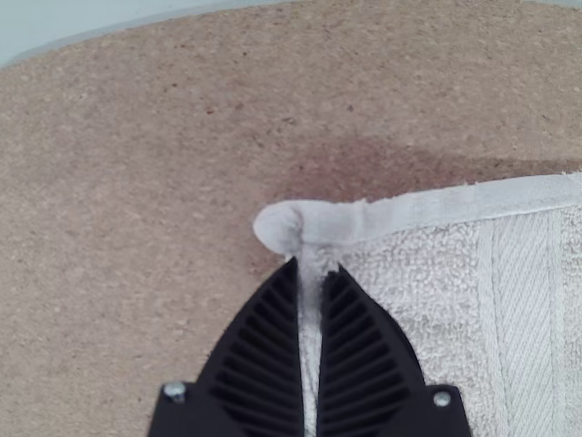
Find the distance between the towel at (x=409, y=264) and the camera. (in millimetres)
Its depth is about 126 mm.
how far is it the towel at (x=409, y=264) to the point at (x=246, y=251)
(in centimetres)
Looks like 4 cm.
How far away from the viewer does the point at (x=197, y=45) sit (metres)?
The depth is 0.12 m.
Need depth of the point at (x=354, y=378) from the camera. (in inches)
Somewhere near 4 in.
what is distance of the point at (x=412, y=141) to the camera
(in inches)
The camera is 5 in from the point at (x=412, y=141).
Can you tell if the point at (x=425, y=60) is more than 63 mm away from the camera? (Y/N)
Y
